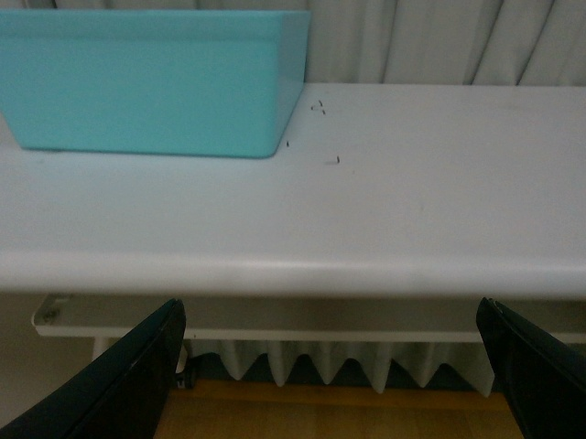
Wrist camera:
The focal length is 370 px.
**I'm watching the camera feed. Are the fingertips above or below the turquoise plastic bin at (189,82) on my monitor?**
Below.

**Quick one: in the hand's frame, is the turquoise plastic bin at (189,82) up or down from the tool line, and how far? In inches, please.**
0.8 inches up.

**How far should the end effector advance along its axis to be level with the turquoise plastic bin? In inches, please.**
9.6 inches.

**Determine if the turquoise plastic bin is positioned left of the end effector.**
Yep.

